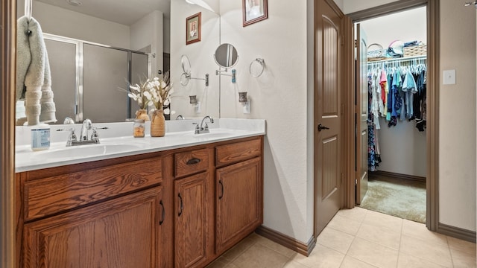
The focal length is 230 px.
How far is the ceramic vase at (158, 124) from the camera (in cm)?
164.6
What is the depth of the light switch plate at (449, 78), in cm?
183.2
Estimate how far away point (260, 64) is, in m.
1.933
